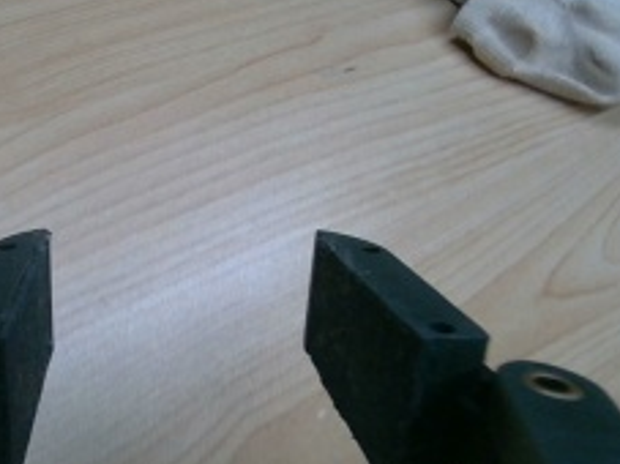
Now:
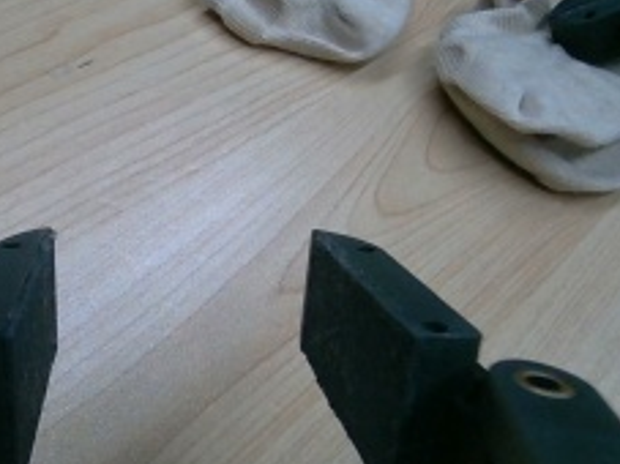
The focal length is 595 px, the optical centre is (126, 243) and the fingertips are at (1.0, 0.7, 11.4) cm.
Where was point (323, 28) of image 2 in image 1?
[572, 70]
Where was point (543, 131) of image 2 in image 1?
out of view
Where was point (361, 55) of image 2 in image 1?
[612, 99]
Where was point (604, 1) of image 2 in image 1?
out of view
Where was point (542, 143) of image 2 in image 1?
out of view
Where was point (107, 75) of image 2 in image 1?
[370, 82]
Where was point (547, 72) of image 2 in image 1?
out of view
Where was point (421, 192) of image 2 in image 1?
out of view
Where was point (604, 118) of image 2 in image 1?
out of view
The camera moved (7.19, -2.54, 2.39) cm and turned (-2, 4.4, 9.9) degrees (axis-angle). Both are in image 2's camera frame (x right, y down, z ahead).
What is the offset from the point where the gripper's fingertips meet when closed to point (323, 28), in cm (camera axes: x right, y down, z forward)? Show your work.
Same point in image 1: (572, 70)
Lens distortion: small
With the camera's turn undone = (572, 70) rotated by (2, -4.4, -9.9) degrees = (474, -11)
Disparity in x = 474 − 323 = 151 px
Pixels from centre = 474 − 126 = 348 px
Depth = (focal length × move right − pixels from centre × move ahead) / disparity = (595 × 7.19 − 348 × 2.39) / 151 = (4278.05 − 831.72) / 151 = 3446.33 / 151 = 22.8 cm
Right of the camera = (x − centre x) × depth / focal length = (323 − 126) × 22.8 / 595 = 7.5 cm
Down from the camera = (y − centre y) × depth / focal length = (28 − 243) × 22.8 / 595 = -8.2 cm
Offset = (right, down, depth) − fingertips = (7.5, -8.2, 22.8) − (1.0, 0.7, 11.4) = (6.5, -8.9, 11.4) cm
Between the fingers? no
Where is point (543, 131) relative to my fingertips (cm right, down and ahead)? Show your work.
Same point in image 1: out of view, so can't triangulate
Estimated depth ≈ 18.3 cm
Right of the camera ≈ 13.0 cm
Down from the camera ≈ -3.5 cm
Offset = (right, down, depth) − fingertips = (13.0, -3.5, 18.3) − (1.0, 0.7, 11.4) = (12.0, -4.2, 6.9) cm
Between the fingers? no
